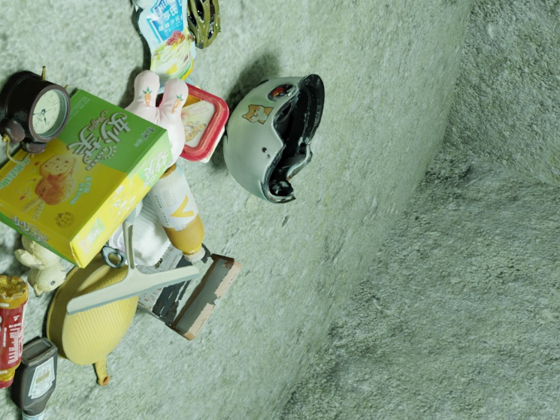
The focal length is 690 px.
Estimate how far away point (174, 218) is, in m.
1.137
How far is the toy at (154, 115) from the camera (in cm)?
107.6
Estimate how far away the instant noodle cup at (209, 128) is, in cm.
117.8
